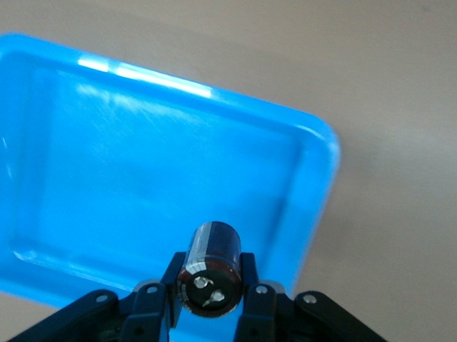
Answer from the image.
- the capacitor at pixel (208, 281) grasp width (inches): 1.0
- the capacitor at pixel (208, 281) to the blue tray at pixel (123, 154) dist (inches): 8.2
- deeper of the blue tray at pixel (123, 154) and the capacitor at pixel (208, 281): blue tray
